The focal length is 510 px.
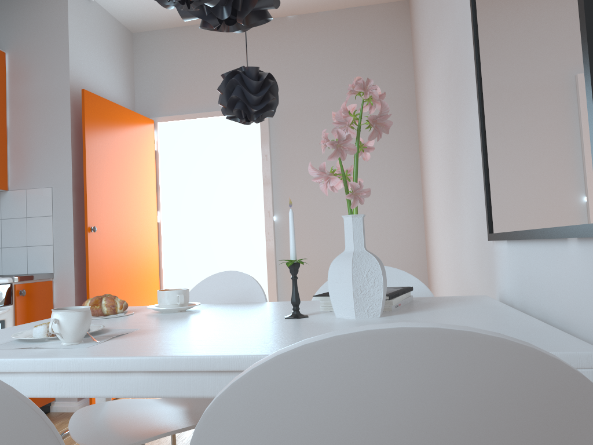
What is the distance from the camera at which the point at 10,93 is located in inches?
134

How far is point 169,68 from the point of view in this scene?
13.7ft

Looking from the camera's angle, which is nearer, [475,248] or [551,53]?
[551,53]

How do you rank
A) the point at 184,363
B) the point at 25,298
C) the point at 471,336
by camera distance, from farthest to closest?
the point at 25,298 > the point at 184,363 > the point at 471,336

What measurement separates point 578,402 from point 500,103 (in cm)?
101

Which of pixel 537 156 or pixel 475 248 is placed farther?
pixel 475 248

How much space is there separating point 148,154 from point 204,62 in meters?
0.87

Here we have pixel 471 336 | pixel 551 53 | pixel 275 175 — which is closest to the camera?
pixel 471 336

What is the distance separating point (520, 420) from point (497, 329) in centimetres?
53

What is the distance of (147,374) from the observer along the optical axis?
2.82ft

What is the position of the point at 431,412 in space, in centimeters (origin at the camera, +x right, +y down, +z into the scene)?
(13, 17, 45)

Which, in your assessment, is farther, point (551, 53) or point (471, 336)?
point (551, 53)

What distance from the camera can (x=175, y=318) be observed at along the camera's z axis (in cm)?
135

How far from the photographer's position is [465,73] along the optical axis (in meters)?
1.80

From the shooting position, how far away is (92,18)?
12.0ft

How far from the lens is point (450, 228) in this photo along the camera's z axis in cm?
239

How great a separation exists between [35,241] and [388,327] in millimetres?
3321

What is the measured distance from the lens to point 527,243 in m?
1.18

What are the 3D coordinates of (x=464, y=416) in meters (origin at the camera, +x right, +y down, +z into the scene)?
(0.16, 0.17, 0.45)

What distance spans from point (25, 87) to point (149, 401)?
2539 mm

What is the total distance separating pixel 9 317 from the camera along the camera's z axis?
2.86 m

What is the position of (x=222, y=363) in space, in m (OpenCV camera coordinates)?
(-0.09, 0.24, 0.83)

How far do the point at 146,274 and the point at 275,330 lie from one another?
299cm
